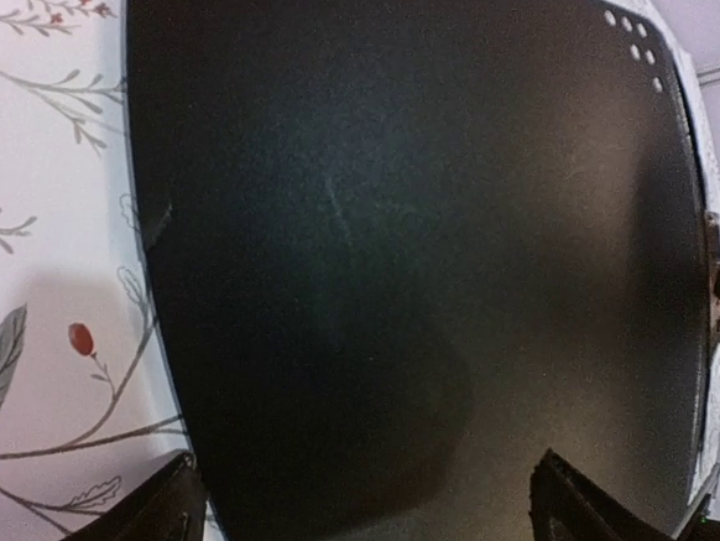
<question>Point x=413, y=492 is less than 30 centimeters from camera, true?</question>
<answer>Yes.</answer>
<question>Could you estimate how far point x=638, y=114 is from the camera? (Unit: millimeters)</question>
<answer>The camera is 164 millimeters from point x=638, y=114.</answer>
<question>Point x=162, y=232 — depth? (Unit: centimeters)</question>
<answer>That's 9.6 centimeters.</answer>
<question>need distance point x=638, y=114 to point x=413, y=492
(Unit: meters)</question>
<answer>It comes to 0.192 meters.</answer>
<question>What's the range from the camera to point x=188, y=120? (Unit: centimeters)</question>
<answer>Estimated at 9.9 centimeters.</answer>
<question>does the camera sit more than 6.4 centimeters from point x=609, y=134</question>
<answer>Yes.</answer>
